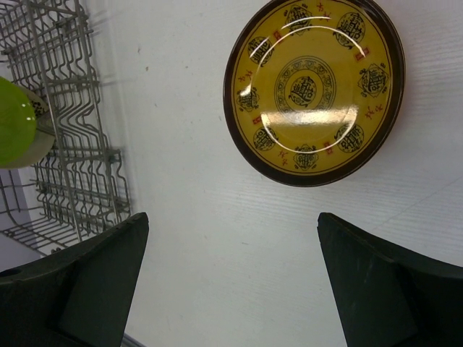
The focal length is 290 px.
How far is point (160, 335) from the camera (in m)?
0.494
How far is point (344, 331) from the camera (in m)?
0.116
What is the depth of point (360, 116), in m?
0.205
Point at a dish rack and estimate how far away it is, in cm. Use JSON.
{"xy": [77, 184], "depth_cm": 53.5}
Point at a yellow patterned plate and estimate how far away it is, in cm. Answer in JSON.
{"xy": [315, 74], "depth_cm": 22.0}
